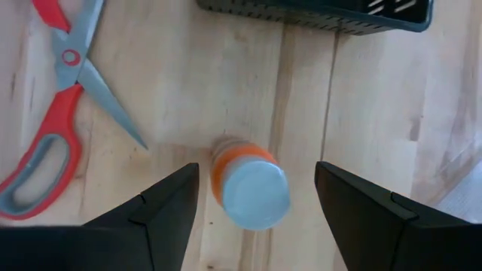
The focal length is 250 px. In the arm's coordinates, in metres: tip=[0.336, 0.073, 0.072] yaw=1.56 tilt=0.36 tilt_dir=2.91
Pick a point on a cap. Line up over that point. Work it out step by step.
Cap: at (255, 197)
Where the gripper would land: (262, 176)
Gap right in the image ~ -0.006 m
Gap up in the image ~ -0.005 m
Image right, in the arm's axes = (cos(yaw), sin(yaw)) = (cos(1.56), sin(1.56)) = (0.011, 1.000)
Image up, in the arm's axes = (-sin(yaw), cos(yaw)) = (-1.000, 0.011)
Move = gap right * image right + gap up * image up = -0.006 * (0.011, 1.000) + (-0.005) * (-1.000, 0.011) = (0.005, -0.006) m
Goal = tip + move = (0.336, 0.073) + (0.005, -0.006) = (0.341, 0.067) m
Distance to move = sqrt(0.005**2 + (-0.006)**2) = 0.008 m
Lined up already (within 0.02 m)? 0.008 < 0.02, so yes
